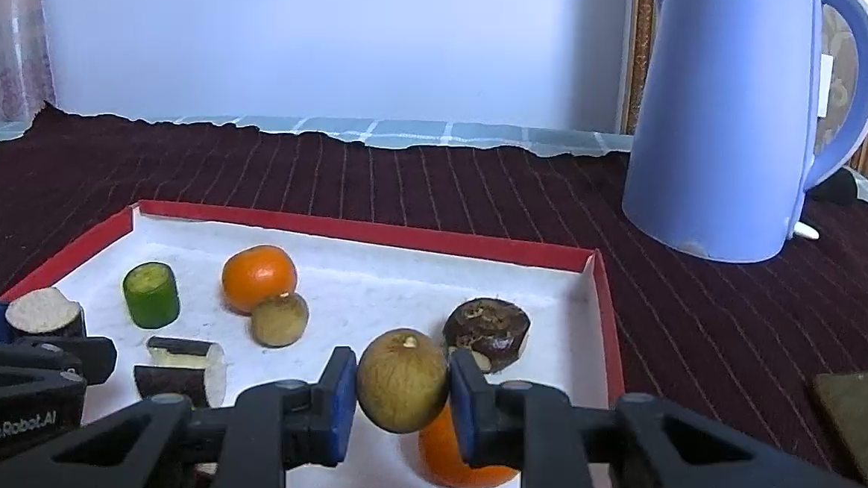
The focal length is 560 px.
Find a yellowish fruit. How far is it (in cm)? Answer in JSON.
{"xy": [403, 365], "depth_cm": 12.5}
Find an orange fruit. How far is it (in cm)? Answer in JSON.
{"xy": [257, 274], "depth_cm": 29.7}
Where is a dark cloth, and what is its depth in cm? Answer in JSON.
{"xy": [734, 342], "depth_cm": 28.1}
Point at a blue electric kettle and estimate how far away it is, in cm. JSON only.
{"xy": [725, 163], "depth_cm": 35.1}
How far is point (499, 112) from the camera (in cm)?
87.9
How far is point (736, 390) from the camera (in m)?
0.245
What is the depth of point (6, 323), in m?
0.170
